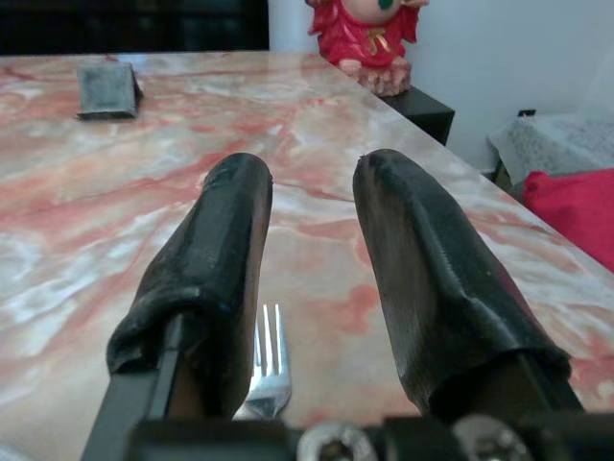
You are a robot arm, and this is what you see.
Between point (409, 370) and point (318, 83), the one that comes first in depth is point (409, 370).
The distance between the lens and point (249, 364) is 8.1 centimeters.
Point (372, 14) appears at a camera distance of 93.3 centimeters.
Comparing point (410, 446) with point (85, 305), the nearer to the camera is point (410, 446).
